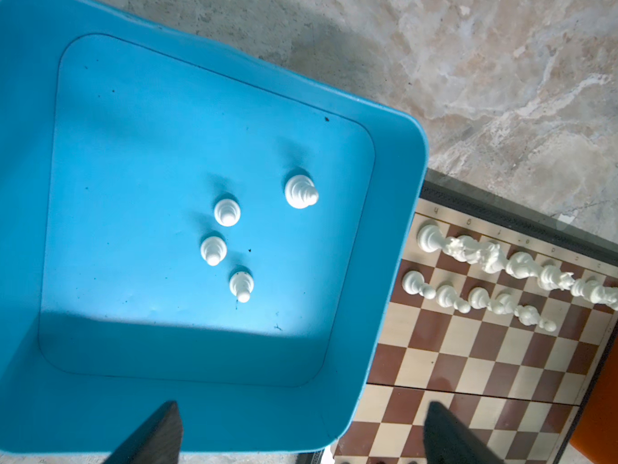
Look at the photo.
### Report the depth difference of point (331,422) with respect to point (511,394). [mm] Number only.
-91

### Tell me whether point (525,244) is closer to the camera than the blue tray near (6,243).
no

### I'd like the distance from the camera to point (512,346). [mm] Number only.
265

